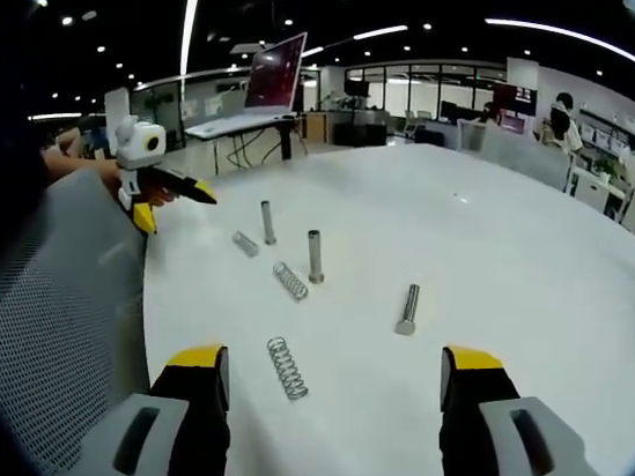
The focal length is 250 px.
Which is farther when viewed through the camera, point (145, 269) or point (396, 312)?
point (145, 269)

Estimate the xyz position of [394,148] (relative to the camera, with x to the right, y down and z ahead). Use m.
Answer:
(0.315, -0.370, 0.929)

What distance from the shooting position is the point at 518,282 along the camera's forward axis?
0.743 feet

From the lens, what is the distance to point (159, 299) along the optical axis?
0.234 m

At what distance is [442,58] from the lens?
12.220 ft

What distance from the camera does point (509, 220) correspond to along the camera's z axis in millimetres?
374

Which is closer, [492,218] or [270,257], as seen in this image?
[270,257]

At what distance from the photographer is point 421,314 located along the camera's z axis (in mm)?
207

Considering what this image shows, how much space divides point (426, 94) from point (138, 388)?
6.054 m

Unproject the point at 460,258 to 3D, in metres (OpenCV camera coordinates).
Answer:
(0.185, 0.025, 0.279)

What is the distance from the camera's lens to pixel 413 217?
38.0 centimetres

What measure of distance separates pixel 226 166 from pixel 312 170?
47.1cm

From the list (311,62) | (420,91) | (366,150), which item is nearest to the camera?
(366,150)

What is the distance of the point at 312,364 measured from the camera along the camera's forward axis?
0.563ft

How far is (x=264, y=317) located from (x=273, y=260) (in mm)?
91

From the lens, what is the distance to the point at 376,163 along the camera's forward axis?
69.7 cm

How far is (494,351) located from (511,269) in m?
0.150

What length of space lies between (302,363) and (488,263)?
260 millimetres

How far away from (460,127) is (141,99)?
6.131 meters

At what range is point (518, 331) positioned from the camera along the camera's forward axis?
0.168 m

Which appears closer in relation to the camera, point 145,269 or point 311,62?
point 145,269

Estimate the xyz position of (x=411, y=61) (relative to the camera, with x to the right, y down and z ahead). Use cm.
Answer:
(207.4, -404.6, 424.5)

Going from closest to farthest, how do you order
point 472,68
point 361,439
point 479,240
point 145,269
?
point 361,439 → point 145,269 → point 479,240 → point 472,68
